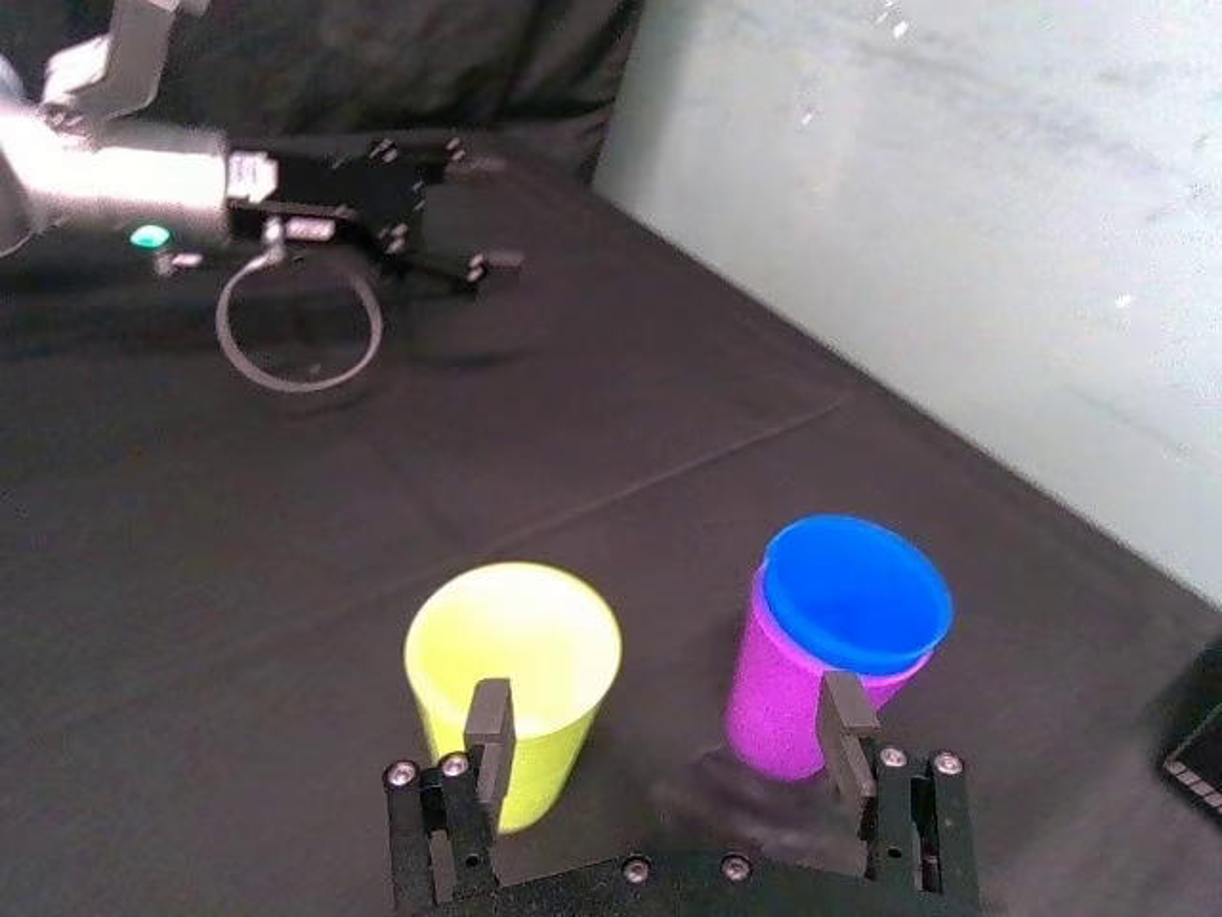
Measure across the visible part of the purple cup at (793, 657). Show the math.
Real span ≈ 10.4 cm
Endpoints: (725, 724), (909, 543)
Span in pixels = sqrt((909 - 725)^2 + (724 - 543)^2) = 258 px
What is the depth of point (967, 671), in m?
0.358
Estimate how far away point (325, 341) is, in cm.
48.5
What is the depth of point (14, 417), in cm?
38.8
